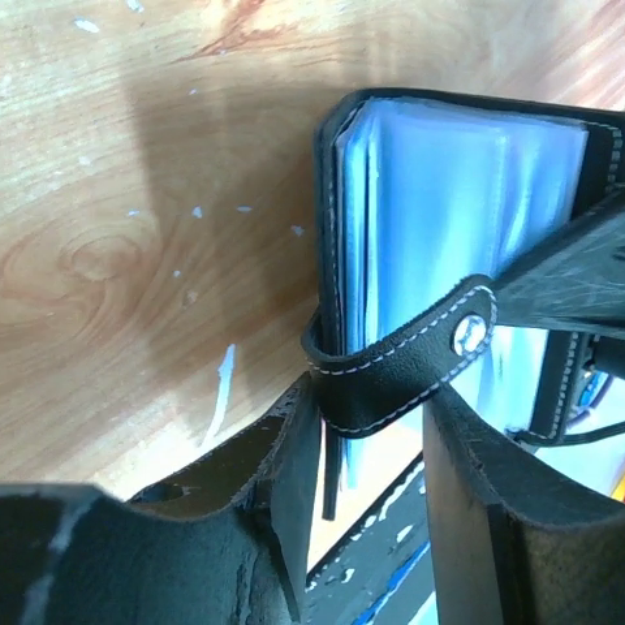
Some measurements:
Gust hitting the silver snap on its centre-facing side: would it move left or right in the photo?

right

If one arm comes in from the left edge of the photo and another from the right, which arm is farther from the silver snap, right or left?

left

